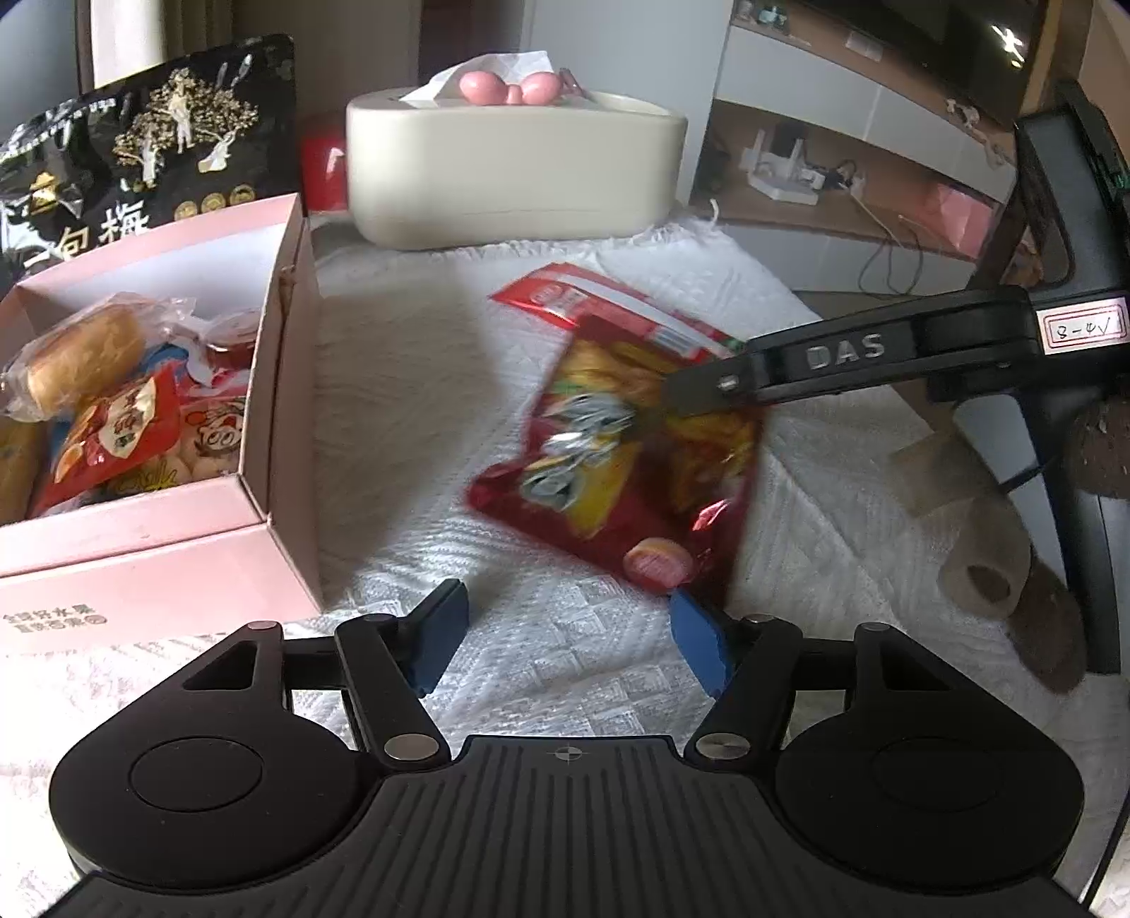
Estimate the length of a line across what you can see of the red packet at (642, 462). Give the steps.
True span ~ 9.7 cm
Edges: (533, 411), (746, 511)
Apparent span = sqrt((746 - 533)**2 + (511 - 411)**2) = 235 px
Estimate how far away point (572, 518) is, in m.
0.190
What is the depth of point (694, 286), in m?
0.325
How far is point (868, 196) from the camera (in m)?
1.608
